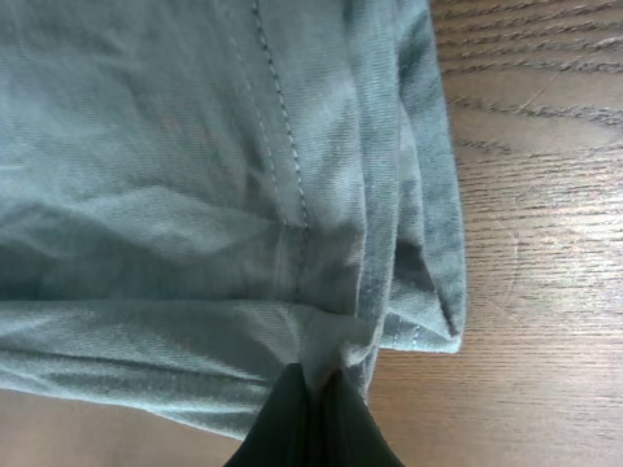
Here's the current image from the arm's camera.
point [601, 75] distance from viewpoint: 9.0 centimetres
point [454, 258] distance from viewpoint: 12.1 centimetres
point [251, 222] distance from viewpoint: 12.5 centimetres
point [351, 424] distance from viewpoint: 6.5 centimetres
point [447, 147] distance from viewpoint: 10.4 centimetres
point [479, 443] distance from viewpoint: 19.0 centimetres
